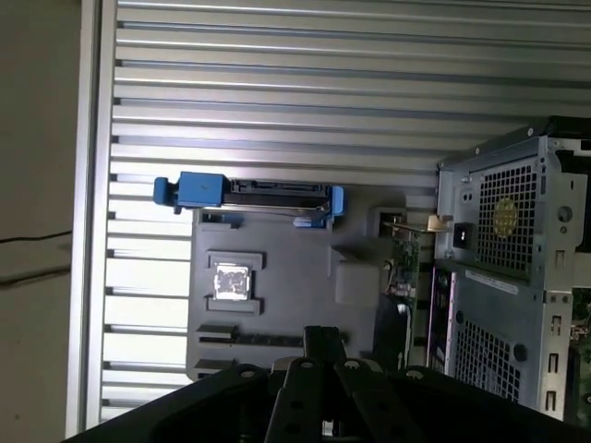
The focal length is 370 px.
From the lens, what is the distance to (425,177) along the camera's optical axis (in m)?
0.378

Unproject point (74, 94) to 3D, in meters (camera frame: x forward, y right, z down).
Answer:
(1.199, -0.737, -0.436)

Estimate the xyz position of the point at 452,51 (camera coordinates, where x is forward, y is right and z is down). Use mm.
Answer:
(377, 162, -182)

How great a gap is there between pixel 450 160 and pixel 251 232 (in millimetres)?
205

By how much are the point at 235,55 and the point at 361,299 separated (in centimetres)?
28.5

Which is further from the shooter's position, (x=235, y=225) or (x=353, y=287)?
(x=235, y=225)

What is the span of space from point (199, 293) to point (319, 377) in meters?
0.288

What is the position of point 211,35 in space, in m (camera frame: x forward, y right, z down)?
(0.377, -0.089, -0.198)

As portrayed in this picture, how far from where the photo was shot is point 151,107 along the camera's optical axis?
378mm

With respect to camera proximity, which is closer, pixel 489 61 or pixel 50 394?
pixel 489 61

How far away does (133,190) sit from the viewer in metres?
0.379

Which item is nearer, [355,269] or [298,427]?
[298,427]

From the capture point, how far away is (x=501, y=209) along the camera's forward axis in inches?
11.01

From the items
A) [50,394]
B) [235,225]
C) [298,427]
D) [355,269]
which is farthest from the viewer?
[50,394]

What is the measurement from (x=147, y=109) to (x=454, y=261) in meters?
0.345

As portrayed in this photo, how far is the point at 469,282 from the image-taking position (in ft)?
0.965

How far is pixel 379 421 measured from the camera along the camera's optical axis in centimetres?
7.8

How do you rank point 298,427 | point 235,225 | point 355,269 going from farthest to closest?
point 235,225, point 355,269, point 298,427

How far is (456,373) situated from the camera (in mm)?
310

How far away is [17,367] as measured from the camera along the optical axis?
1194 millimetres

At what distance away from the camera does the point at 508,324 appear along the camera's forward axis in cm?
24.0

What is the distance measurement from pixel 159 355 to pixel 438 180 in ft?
1.126

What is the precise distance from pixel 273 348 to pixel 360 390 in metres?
0.283
